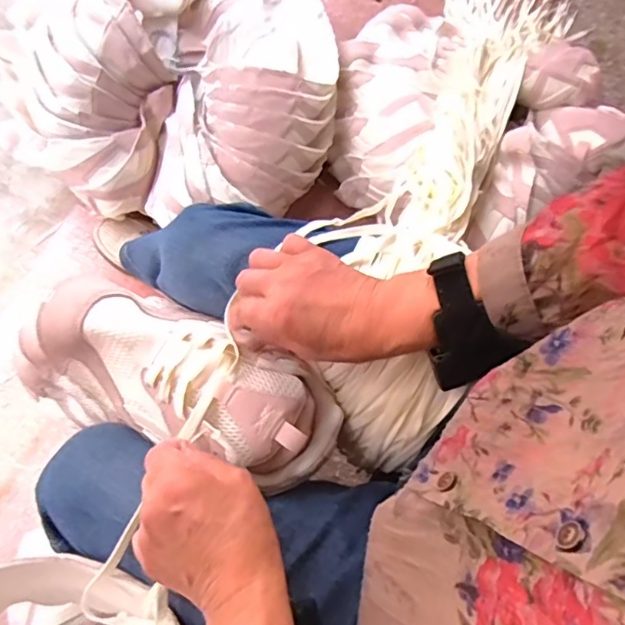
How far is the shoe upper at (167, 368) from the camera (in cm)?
42.6
